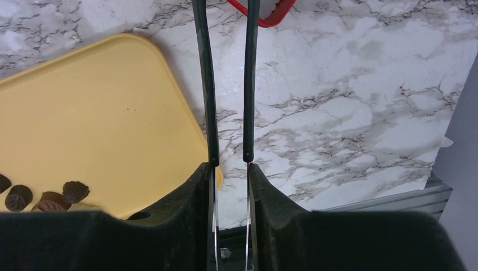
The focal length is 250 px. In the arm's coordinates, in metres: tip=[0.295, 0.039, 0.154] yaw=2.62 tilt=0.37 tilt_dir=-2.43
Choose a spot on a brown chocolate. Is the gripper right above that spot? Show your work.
Brown chocolate: at (52, 203)
Where the gripper would land: (219, 90)
Gap right in the picture: about -0.218 m
Gap up in the picture: about -0.130 m
Picture right, in the arm's axes = (cos(yaw), sin(yaw)) = (cos(2.62), sin(2.62)) = (-0.867, 0.498)
Picture up, in the arm's axes = (-sin(yaw), cos(yaw)) = (-0.498, -0.867)
Move = gap right * picture right + gap up * picture up = -0.218 * (-0.867, 0.498) + (-0.130) * (-0.498, -0.867) = (0.254, 0.004) m
Goal = tip + move = (0.295, 0.039) + (0.254, 0.004) = (0.549, 0.043) m
Length of the move = sqrt(0.254^2 + 0.004^2) = 0.254 m
Lined up (within 0.02 m)? 0.254 >= 0.02, so no
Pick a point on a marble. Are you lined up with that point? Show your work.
Marble: at (366, 61)
Where the gripper would land: (219, 90)
Gap right in the picture: about 0.166 m
Gap up in the picture: about 0.024 m
Picture right, in the arm's axes = (cos(yaw), sin(yaw)) = (cos(2.62), sin(2.62)) = (-0.867, 0.498)
Picture up, in the arm's axes = (-sin(yaw), cos(yaw)) = (-0.498, -0.867)
Move = gap right * picture right + gap up * picture up = 0.166 * (-0.867, 0.498) + 0.024 * (-0.498, -0.867) = (-0.156, 0.062) m
Goal = tip + move = (0.295, 0.039) + (-0.156, 0.062) = (0.139, 0.101) m
Length of the move = sqrt((-0.156)^2 + 0.062^2) = 0.168 m
Lined up (within 0.02 m)? 0.168 >= 0.02, so no
